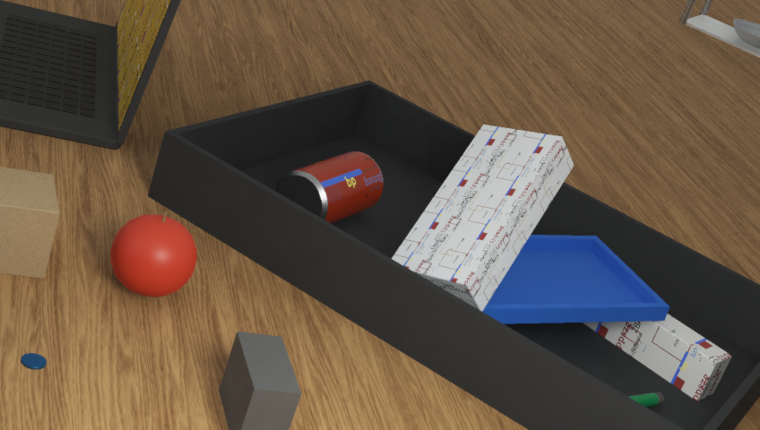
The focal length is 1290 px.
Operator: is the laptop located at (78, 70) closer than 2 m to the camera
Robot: yes
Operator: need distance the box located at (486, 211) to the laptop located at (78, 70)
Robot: 0.57 m
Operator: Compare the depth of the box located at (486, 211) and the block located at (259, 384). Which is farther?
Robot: the box
